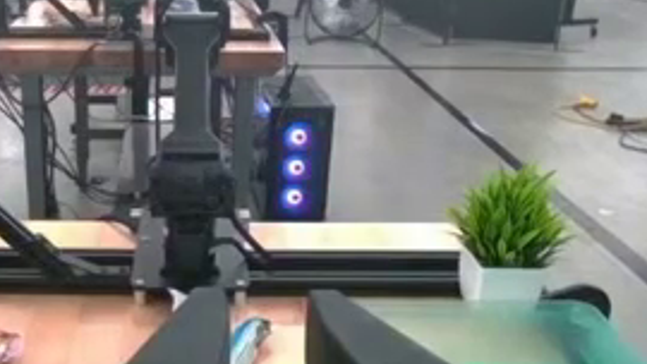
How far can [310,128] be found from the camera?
2.73 metres

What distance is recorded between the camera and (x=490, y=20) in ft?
18.07

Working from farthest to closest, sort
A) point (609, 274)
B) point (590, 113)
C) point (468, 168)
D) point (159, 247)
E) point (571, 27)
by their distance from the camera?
point (571, 27) → point (590, 113) → point (468, 168) → point (609, 274) → point (159, 247)

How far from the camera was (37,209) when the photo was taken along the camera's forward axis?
2.15 m

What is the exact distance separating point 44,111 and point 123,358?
143.1cm

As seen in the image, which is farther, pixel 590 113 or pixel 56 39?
pixel 590 113

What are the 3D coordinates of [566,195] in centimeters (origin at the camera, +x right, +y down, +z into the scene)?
(100.2, 5.7, 346.7)

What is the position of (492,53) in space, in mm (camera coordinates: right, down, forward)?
(1116, -868, 5530)

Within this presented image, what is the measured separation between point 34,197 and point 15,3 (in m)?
0.55

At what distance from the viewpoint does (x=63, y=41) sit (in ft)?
6.13

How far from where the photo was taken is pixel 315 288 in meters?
0.84

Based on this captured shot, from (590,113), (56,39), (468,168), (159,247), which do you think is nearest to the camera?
(159,247)

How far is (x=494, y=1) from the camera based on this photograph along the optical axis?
5468 millimetres

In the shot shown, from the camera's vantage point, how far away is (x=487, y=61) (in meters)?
5.47

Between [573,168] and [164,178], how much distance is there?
327.9cm

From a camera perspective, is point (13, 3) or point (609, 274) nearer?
point (13, 3)

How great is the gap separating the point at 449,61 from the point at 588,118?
117.0 cm

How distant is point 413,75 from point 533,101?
29.01 inches

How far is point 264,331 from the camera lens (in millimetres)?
755

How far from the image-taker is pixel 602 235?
3.11 metres

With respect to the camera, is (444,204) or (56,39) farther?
(444,204)

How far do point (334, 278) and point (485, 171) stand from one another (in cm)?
277.6

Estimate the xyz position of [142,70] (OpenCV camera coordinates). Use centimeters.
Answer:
(-44.2, -27.2, 186.0)
